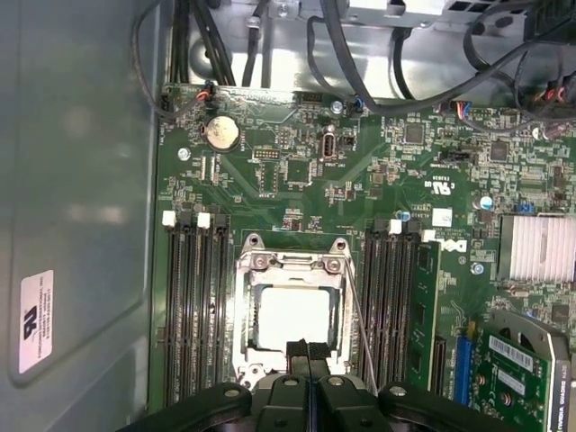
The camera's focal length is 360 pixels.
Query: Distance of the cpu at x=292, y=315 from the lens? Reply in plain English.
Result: The camera is separated from the cpu at x=292, y=315 by 22.6cm.
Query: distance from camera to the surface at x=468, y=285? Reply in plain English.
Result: Looking through the camera, the surface at x=468, y=285 is about 24.0cm away.
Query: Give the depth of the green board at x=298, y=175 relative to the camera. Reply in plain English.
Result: The distance from the camera to the green board at x=298, y=175 comes out to 23.1cm.
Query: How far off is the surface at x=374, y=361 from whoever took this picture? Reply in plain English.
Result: The distance from the camera to the surface at x=374, y=361 comes out to 23.6cm.
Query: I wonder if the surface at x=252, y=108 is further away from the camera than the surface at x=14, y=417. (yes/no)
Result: Yes.
